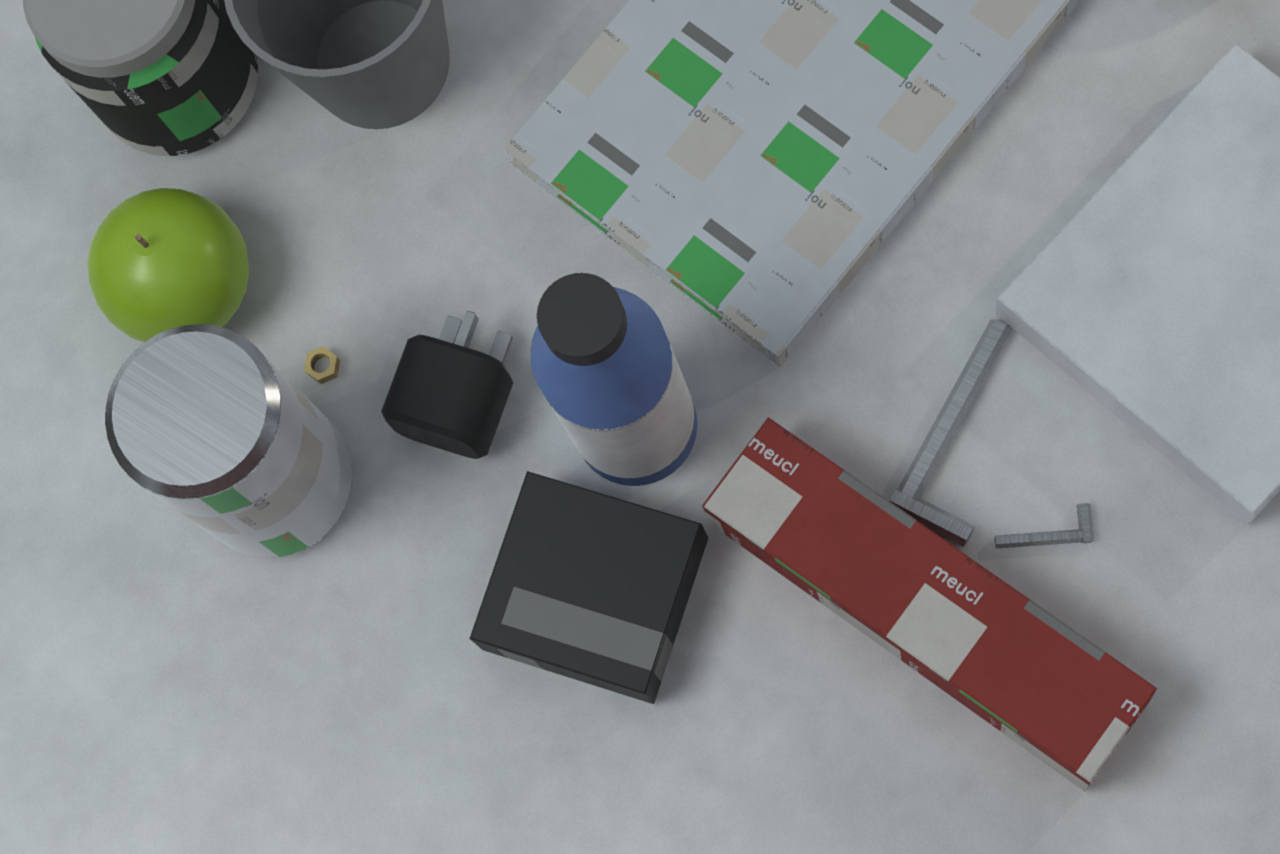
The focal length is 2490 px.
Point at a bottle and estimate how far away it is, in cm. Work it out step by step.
Location: (612, 380)
Opposite edges: (550, 404), (673, 352)
Size in pixels = √((673 - 550)² + (404 - 352)²) = 134 px
Real size ≈ 4.8 cm
Depth = focal length × real size / size in pixels = 2490 × 4.8 / 134 = 89.2 cm
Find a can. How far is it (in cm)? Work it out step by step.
Location: (228, 441)
Opposite edges: (168, 504), (290, 382)
Size in pixels = √((290 - 168)² + (504 - 382)²) = 173 px
Real size ≈ 6.4 cm
Depth = focal length × real size / size in pixels = 2490 × 6.4 / 173 = 92.1 cm
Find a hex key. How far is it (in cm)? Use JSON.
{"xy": [1052, 536], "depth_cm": 97.8}
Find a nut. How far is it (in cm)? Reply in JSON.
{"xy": [315, 357], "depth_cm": 103.3}
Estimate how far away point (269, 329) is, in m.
1.043
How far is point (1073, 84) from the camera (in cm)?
102.6
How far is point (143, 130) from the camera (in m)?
1.031
